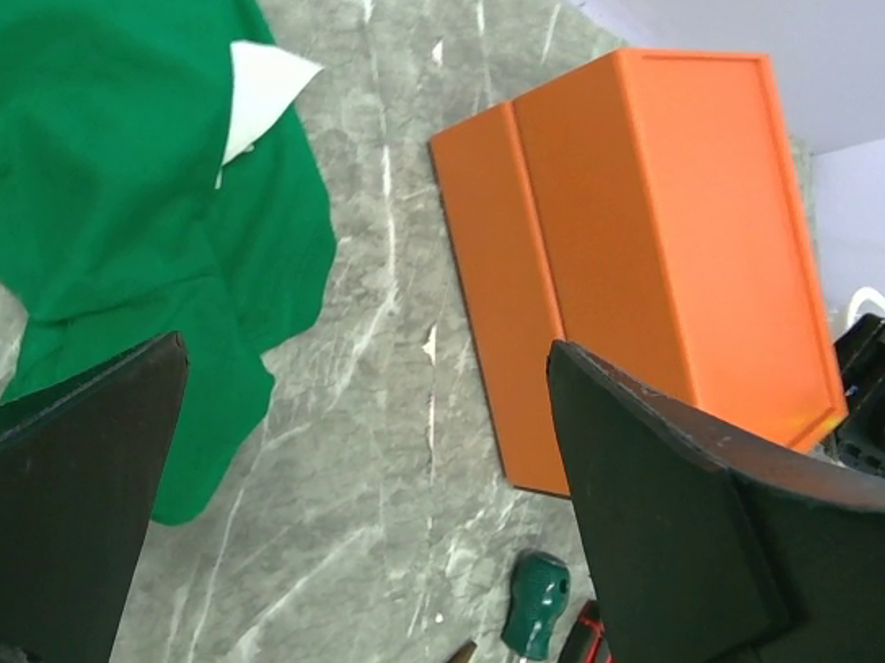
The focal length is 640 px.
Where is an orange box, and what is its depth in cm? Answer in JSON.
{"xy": [623, 202], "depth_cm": 30.8}
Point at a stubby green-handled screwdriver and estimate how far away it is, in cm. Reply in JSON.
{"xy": [540, 585], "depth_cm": 39.2}
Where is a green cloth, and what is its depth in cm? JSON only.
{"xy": [57, 20], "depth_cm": 23.3}
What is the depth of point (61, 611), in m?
0.094
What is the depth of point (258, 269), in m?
0.311
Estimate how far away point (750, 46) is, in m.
0.598
